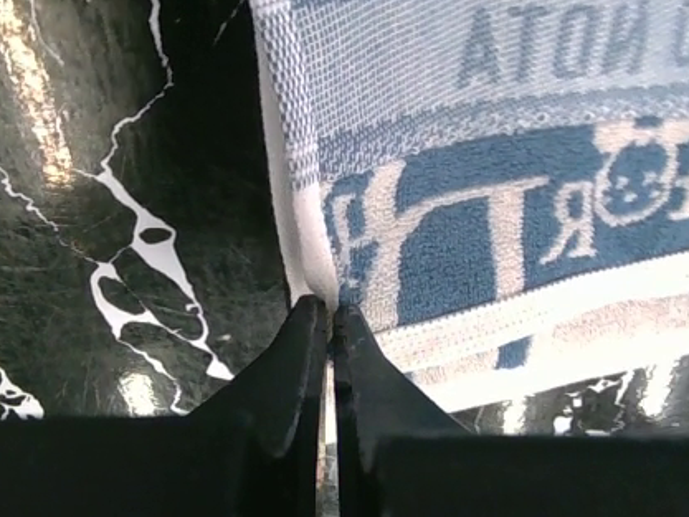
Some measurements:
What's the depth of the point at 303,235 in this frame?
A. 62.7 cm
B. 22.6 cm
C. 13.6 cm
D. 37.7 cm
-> C
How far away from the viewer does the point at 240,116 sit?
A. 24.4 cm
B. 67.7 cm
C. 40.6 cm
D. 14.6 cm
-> D
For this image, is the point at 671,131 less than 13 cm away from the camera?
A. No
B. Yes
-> A
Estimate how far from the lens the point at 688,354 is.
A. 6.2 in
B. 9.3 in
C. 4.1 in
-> B
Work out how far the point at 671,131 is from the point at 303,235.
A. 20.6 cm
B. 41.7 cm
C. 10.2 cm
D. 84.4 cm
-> C
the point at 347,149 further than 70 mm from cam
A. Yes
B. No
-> A
